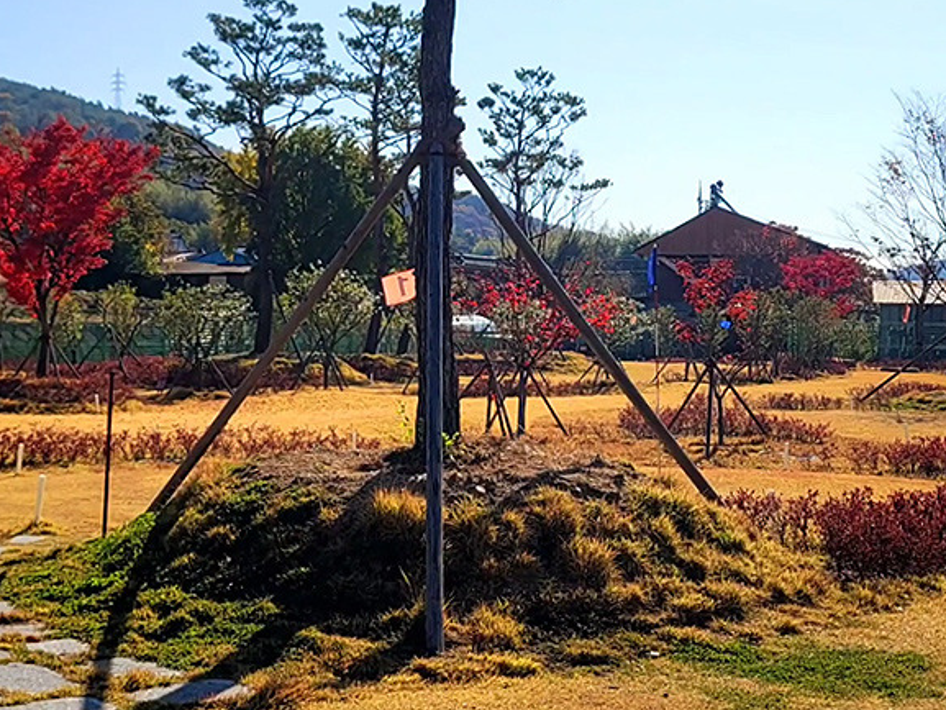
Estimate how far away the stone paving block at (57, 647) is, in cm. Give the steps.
Endpoints: (26, 648), (89, 645)
Real span ≈ 29.4 cm
Apparent span = √((89 − 26)² + (648 − 645)²) = 63 px
Focal length ≈ 1170 px
Depth = focal length × real span / apparent span = 1170 × 29.4 / 63 = 546.0 cm
